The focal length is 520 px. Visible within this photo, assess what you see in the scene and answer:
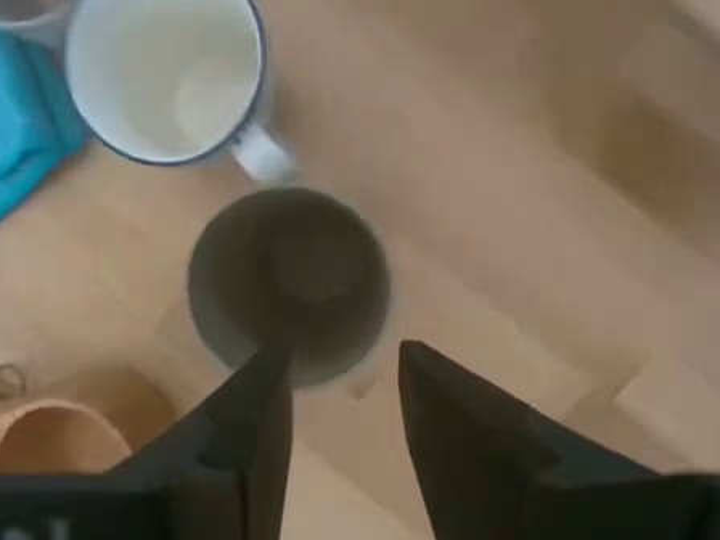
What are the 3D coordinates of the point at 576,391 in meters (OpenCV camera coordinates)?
(0.126, 0.071, 0.320)

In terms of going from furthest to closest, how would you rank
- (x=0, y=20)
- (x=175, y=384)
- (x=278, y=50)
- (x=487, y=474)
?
(x=175, y=384) → (x=278, y=50) → (x=0, y=20) → (x=487, y=474)

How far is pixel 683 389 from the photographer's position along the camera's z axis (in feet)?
1.044

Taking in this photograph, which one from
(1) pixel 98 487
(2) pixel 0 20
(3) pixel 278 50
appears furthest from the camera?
(3) pixel 278 50

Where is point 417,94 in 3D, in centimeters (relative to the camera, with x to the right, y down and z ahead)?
(3.1, -10.0, 30.3)

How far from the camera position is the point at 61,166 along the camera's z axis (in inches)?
12.27

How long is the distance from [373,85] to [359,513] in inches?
10.31

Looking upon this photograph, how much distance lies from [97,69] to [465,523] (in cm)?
21.4

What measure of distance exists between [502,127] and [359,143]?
0.264ft

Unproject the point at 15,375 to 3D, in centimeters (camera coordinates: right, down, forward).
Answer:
(-23.2, 7.1, 32.8)

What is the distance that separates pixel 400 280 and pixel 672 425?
17.8 cm

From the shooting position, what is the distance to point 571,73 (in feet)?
0.983

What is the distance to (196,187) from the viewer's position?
12.27 inches

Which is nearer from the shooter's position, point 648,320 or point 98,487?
point 98,487

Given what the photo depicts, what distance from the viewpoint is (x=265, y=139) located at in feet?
0.691

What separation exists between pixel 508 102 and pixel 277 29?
0.138 meters

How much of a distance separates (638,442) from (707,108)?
0.191 m

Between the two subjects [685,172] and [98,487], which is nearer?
[98,487]

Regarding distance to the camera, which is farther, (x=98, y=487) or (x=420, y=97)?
(x=420, y=97)

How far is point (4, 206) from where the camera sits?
309 millimetres

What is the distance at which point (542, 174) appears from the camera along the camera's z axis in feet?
1.005

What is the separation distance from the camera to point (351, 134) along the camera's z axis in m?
0.306

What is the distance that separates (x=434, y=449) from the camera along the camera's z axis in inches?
3.38
